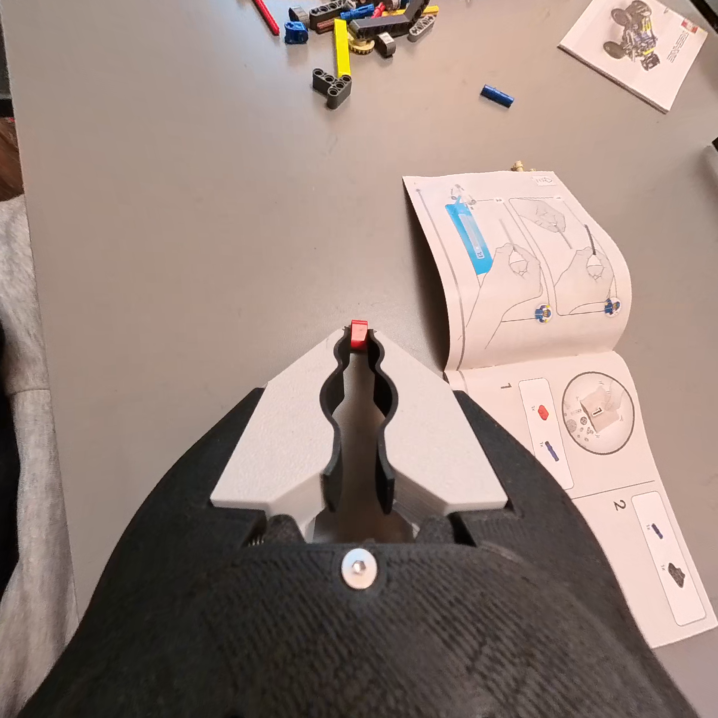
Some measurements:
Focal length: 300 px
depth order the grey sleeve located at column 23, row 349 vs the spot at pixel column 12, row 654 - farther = grey sleeve located at column 23, row 349
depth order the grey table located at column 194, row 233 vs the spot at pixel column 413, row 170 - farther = spot at pixel column 413, row 170
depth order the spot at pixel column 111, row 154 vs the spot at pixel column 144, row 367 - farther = spot at pixel column 111, row 154
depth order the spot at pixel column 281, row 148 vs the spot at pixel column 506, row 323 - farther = spot at pixel column 281, row 148
